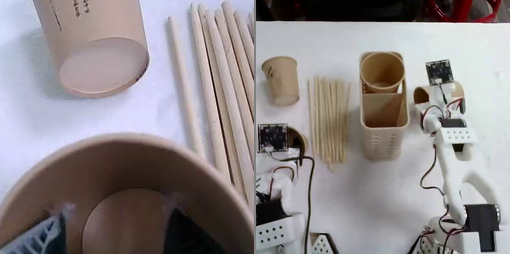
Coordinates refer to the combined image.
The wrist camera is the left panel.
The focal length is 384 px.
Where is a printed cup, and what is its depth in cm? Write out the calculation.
Pixel: (87, 4)
Edge pixels: (40, 24), (140, 9)
Apparent size = √((140 − 40)² + (24 − 9)²) = 101 px
True size ≈ 5.8 cm
Depth = focal length × true size / apparent size = 384 × 5.8 / 101 = 22.1 cm
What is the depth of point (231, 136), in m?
0.206
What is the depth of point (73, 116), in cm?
23.7
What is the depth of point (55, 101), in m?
0.247
